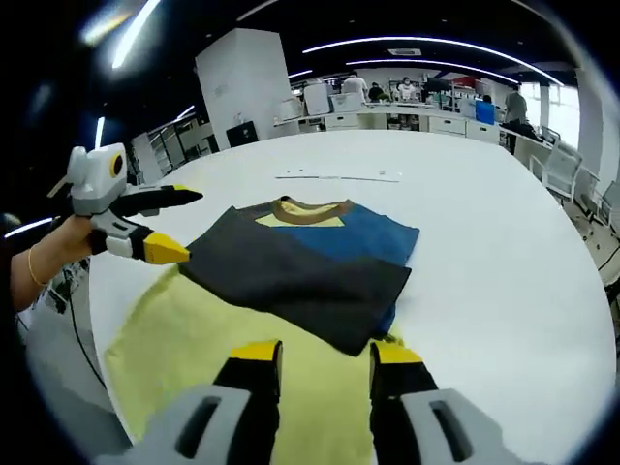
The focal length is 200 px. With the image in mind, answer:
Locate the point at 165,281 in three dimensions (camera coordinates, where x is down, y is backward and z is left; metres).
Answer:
(0.054, -0.250, 0.245)

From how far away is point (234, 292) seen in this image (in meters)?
0.213

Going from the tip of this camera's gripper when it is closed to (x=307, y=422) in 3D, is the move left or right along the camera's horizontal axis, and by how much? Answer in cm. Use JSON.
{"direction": "left", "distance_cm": 2.1}

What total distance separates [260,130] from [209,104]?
1115mm

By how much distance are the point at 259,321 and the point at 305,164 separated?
0.462 m

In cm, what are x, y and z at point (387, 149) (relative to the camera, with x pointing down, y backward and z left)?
(-29.2, -54.2, -19.9)

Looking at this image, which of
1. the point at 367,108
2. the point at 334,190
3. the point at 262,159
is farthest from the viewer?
the point at 367,108

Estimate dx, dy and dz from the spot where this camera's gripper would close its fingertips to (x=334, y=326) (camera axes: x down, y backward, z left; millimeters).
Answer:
(12, -35, 0)

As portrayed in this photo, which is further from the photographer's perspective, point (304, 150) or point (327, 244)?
point (304, 150)

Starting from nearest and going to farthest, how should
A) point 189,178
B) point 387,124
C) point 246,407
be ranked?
point 246,407 < point 189,178 < point 387,124

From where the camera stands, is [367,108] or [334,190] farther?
[367,108]

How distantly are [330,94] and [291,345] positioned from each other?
2.574 metres

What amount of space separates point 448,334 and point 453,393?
108 millimetres

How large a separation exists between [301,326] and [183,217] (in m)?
0.447

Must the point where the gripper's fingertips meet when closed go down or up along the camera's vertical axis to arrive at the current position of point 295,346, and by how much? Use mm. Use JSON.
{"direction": "down", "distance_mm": 29}

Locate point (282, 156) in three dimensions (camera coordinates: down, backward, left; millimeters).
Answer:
(-319, -663, 136)

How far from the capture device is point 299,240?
0.263m

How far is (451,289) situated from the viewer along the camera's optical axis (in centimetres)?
17.0

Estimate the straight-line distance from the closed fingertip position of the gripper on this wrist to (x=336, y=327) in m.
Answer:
0.036

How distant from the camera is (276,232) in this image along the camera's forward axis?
11.20 inches

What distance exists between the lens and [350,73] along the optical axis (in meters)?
4.251

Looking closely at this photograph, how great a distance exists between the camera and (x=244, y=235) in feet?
0.964

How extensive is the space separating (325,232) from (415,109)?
2.674 m

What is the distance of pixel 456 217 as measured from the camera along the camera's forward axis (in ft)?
0.827

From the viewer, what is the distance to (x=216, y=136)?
2.609m

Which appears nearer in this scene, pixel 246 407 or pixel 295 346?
pixel 246 407

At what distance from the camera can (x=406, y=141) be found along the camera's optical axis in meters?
0.605
